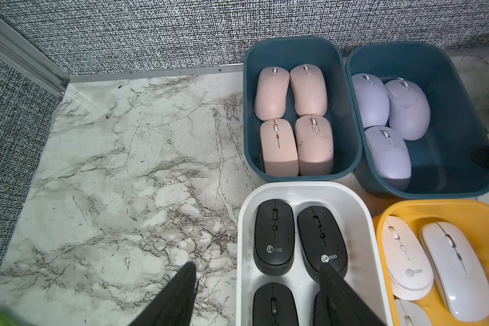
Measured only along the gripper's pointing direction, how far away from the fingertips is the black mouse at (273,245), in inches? 4 inches
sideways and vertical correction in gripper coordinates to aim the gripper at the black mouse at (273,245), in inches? right 1 inch, down 4 inches
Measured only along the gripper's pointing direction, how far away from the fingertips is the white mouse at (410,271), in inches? 3 inches
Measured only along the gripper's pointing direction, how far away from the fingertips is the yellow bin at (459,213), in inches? 5 inches
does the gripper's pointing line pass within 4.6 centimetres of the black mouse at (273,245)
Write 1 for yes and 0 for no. 0
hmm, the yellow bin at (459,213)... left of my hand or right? right
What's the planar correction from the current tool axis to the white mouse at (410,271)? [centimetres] right 19 centimetres, down 12 centimetres
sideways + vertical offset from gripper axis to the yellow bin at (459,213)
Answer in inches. right 11 inches, down 3 inches
